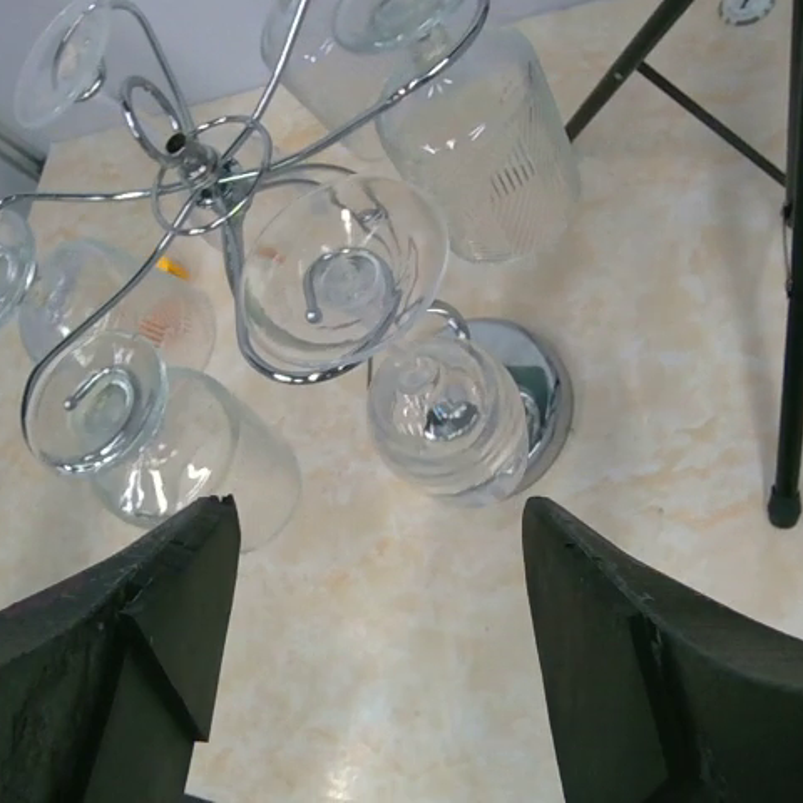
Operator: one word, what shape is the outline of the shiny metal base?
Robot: Round
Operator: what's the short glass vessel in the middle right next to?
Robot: It's right next to a shiny round metal base.
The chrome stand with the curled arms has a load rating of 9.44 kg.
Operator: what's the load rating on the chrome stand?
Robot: 9.44 kg
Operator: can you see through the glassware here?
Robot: Yes, it's clear
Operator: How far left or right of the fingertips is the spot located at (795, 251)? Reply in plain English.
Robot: 7.8 inches to the right, more or less.
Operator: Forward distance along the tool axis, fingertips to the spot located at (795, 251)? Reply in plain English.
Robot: 7.8 inches forward.
